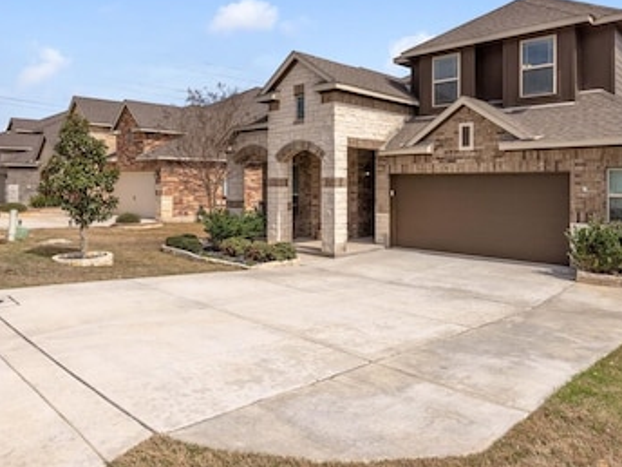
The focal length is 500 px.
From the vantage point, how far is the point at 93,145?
13.5 m

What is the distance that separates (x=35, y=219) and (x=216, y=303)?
23.5 m

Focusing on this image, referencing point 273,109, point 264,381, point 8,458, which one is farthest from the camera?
point 273,109

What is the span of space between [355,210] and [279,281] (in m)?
7.27

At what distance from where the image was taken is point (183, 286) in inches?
425

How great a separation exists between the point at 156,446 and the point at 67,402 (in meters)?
1.41

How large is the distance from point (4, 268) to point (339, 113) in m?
9.62

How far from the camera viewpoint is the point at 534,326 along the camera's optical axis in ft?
25.7

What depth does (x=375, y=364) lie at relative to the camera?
6222mm

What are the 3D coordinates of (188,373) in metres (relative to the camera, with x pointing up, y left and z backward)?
(-1.57, 1.38, -5.89)

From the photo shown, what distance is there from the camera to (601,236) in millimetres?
10718

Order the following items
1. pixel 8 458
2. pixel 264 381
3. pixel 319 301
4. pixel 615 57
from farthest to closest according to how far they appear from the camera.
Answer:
1. pixel 615 57
2. pixel 319 301
3. pixel 264 381
4. pixel 8 458

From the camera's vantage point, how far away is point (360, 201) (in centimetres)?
1836

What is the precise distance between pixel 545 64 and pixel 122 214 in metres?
22.6

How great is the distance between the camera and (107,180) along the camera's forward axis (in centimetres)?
1369

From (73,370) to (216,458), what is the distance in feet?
8.92

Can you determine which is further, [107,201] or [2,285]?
[107,201]

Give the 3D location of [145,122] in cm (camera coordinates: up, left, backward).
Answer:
(659, 959, -2882)

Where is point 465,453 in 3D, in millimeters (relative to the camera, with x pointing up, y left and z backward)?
(-1791, -1286, -4233)

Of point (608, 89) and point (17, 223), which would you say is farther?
point (17, 223)

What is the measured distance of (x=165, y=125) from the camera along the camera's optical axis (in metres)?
29.2

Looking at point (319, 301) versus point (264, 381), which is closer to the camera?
point (264, 381)

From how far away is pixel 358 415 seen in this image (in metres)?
4.90
